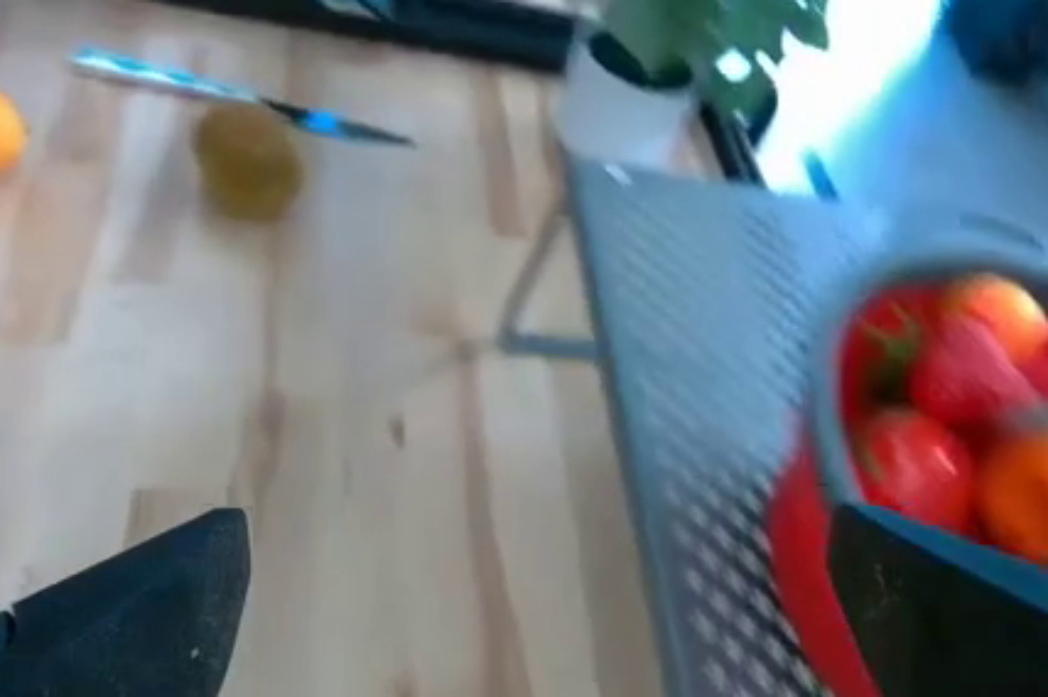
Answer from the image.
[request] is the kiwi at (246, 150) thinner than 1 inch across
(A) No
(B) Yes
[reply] A
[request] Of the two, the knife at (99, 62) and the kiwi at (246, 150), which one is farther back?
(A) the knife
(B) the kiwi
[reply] A
